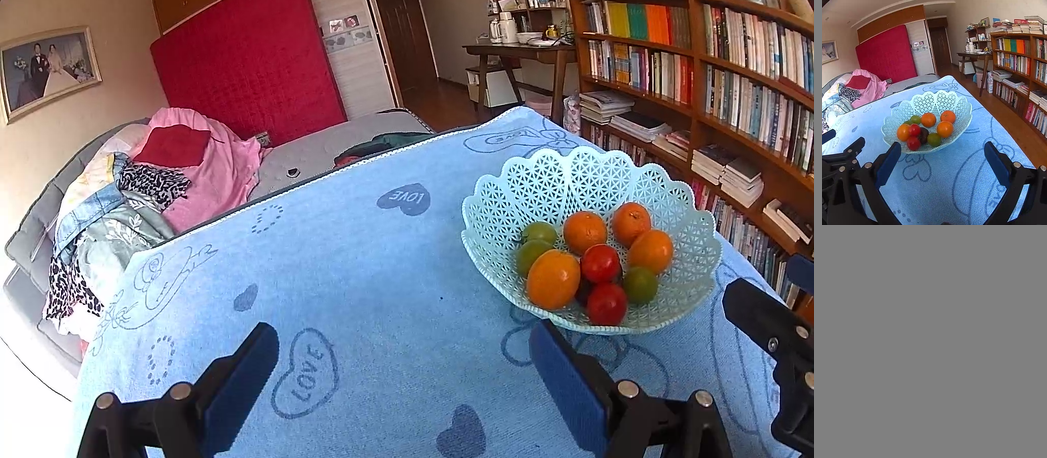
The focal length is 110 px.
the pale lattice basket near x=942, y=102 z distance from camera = 31.5 cm
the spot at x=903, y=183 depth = 16.7 cm
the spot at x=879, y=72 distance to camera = 276.5 cm
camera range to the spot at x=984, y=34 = 149.5 cm
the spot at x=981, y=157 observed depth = 17.6 cm
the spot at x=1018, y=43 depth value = 79.9 cm
